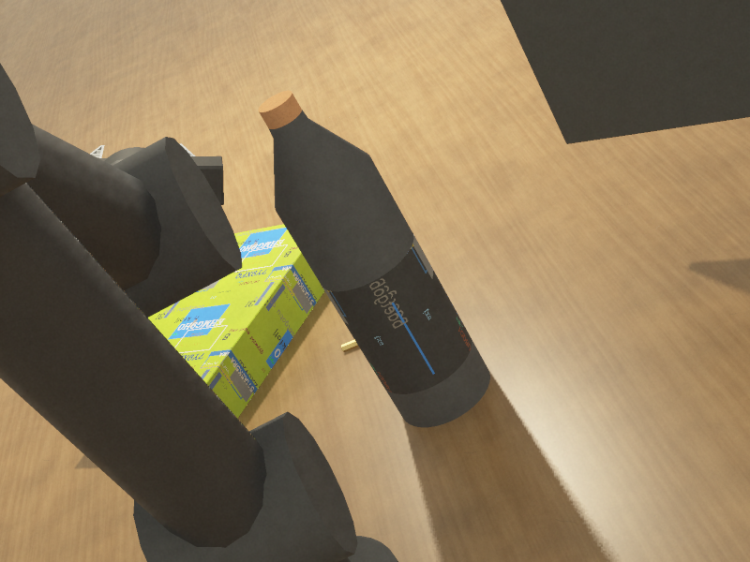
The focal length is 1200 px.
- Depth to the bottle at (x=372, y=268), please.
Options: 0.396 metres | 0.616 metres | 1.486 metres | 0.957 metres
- 0.957 metres
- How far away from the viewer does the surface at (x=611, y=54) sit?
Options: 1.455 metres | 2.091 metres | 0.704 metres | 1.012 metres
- 1.012 metres
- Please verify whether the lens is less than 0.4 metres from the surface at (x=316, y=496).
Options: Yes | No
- No
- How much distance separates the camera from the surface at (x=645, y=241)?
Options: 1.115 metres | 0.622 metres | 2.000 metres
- 1.115 metres
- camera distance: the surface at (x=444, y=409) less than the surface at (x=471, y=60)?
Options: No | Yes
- Yes
